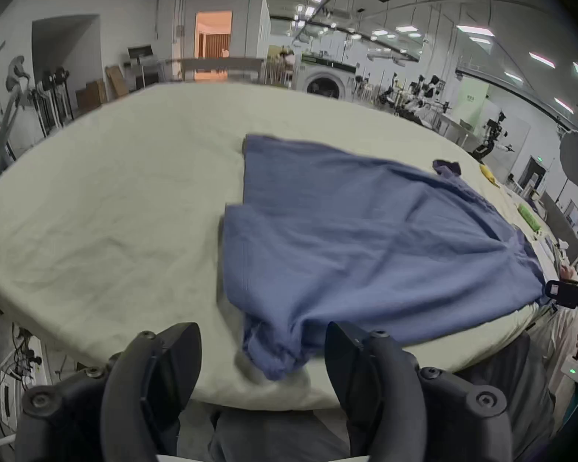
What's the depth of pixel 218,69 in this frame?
Close to 146.8 cm.
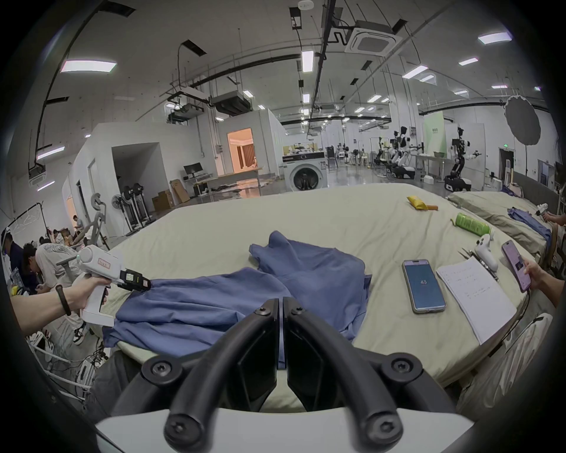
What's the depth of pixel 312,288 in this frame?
Close to 31.8 cm.
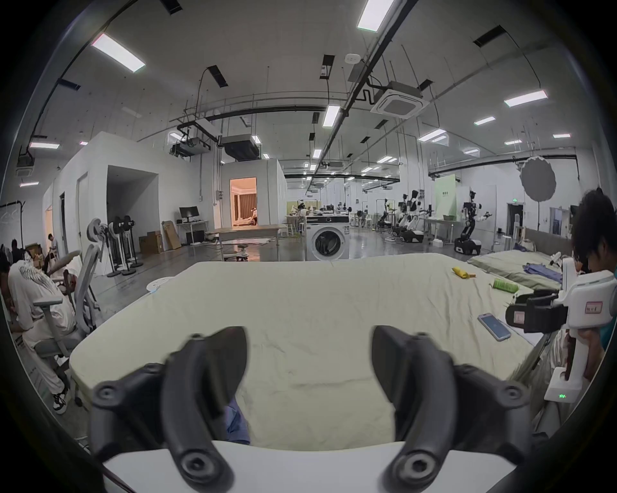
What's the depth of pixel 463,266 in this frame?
Close to 95.8 cm.
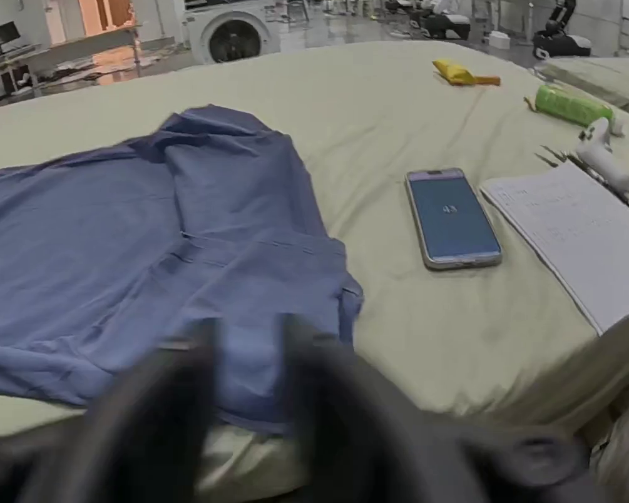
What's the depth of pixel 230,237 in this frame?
Close to 33.4 cm.
